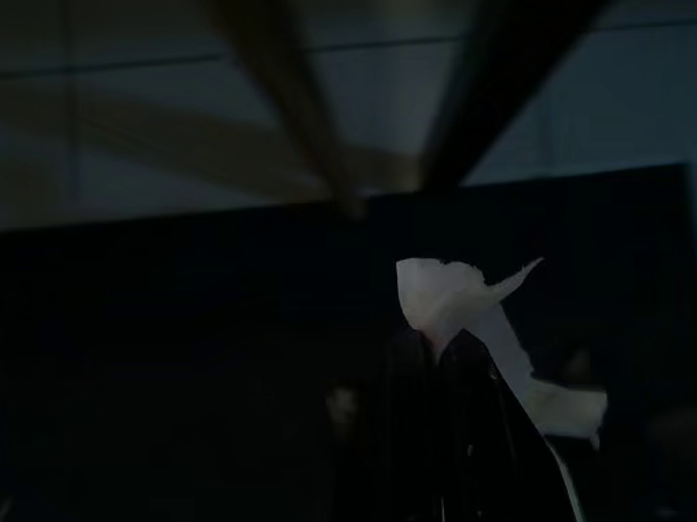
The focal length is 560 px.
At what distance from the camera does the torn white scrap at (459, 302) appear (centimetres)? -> 11.1
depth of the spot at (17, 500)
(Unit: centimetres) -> 63.2
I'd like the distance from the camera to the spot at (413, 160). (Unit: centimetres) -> 67.5
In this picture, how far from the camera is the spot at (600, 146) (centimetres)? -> 68.6
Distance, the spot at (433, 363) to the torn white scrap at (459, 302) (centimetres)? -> 2.3
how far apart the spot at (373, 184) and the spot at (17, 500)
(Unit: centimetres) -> 53.9
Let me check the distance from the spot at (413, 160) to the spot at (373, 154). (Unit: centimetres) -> 4.9
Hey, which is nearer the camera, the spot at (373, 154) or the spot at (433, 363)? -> spot at (433, 363)
